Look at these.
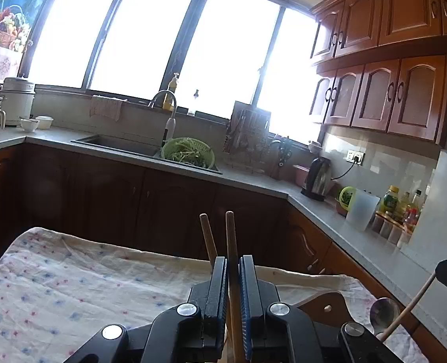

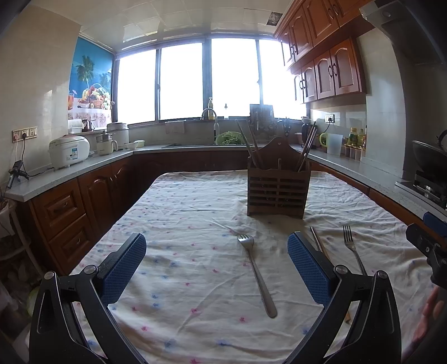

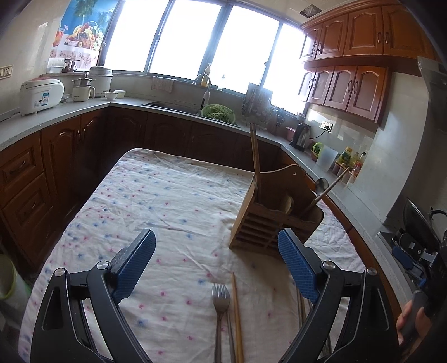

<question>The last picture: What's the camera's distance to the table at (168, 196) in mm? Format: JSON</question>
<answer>{"estimate_mm": 416}</answer>
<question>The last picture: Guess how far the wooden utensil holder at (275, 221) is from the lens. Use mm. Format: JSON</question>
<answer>{"estimate_mm": 285}</answer>
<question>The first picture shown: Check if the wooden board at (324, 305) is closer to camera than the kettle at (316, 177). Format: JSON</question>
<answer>{"estimate": true}</answer>
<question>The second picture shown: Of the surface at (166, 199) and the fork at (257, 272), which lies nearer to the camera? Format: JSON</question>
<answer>{"estimate": "fork at (257, 272)"}</answer>
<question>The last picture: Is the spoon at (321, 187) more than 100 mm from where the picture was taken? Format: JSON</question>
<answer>{"estimate": true}</answer>
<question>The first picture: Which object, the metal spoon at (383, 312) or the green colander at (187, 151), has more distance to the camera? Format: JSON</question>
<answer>{"estimate": "green colander"}</answer>
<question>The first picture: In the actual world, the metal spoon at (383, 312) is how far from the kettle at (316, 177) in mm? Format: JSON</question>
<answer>{"estimate_mm": 1200}</answer>
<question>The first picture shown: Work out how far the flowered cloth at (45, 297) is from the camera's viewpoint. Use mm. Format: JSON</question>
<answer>{"estimate_mm": 252}</answer>
